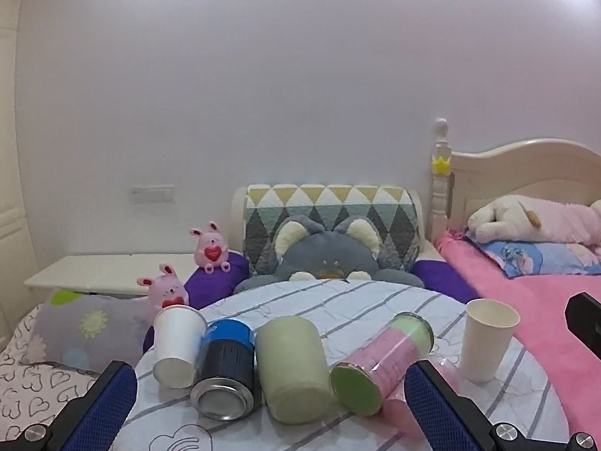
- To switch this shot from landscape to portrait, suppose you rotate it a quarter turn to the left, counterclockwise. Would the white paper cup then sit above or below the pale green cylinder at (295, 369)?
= below
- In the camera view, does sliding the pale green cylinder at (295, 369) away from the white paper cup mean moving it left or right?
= right
